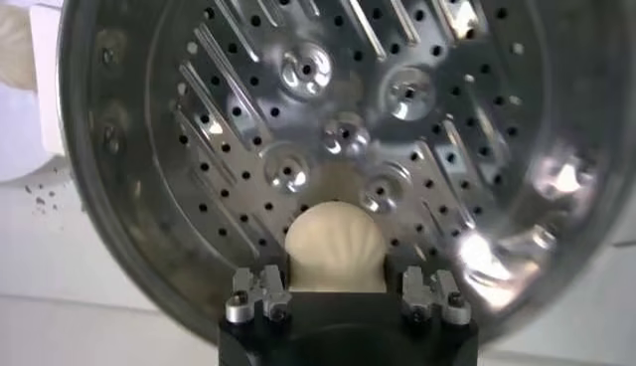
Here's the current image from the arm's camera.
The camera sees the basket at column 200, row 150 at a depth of 24.9 centimeters.
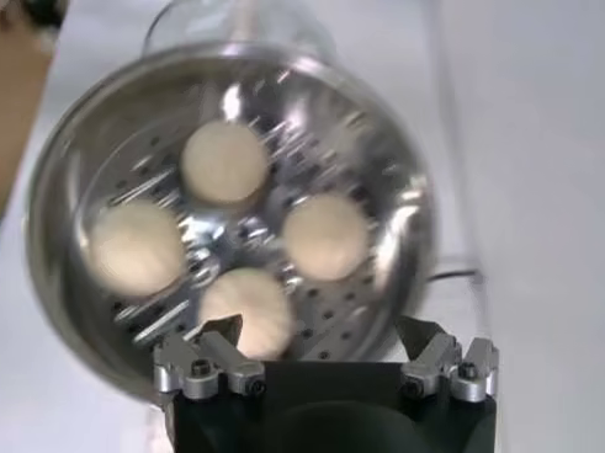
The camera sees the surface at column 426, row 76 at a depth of 67.5 centimeters.
